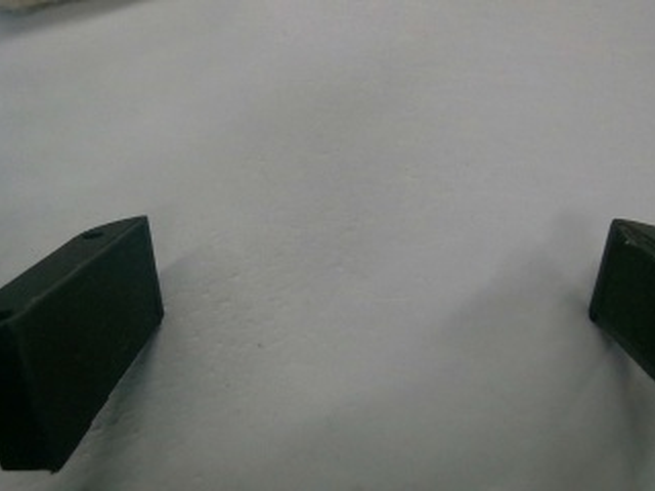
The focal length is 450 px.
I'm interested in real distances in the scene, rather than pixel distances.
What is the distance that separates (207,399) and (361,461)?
3.3 centimetres

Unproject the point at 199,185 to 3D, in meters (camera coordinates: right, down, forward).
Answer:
(-0.032, -0.015, 0.112)

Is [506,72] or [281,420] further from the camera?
[506,72]

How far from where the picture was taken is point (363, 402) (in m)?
0.090

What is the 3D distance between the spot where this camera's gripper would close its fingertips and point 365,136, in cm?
3.2

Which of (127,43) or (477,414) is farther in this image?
(127,43)

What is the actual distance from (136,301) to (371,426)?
0.051 metres

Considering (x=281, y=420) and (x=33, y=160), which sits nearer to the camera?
(x=281, y=420)

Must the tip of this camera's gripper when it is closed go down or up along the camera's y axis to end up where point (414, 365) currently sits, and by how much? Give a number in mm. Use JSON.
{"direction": "down", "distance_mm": 23}

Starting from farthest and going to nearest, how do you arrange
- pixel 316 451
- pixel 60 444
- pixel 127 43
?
pixel 127 43 → pixel 316 451 → pixel 60 444

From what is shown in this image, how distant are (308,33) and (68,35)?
0.229 ft

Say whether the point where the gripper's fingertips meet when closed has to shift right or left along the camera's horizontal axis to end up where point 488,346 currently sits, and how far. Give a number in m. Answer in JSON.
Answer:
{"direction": "right", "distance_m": 0.020}

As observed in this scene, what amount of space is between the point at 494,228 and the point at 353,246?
3.4 cm

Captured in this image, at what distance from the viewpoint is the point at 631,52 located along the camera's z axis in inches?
4.99

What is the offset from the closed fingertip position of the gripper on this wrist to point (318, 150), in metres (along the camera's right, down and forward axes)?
(-0.017, -0.027, 0.004)

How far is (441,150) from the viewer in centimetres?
11.4

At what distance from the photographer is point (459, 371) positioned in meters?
0.092

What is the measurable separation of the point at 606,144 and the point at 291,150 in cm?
8.4

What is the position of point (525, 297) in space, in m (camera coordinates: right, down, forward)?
(0.045, 0.012, 0.098)

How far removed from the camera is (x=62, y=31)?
133mm

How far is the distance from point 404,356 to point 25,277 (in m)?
0.069

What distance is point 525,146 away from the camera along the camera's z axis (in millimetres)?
115

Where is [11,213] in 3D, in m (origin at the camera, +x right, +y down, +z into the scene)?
(-0.076, -0.008, 0.110)

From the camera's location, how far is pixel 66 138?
0.388 feet

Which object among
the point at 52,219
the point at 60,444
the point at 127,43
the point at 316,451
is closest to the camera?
the point at 60,444

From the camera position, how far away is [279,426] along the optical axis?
0.292 feet

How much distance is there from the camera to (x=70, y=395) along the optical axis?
0.064m
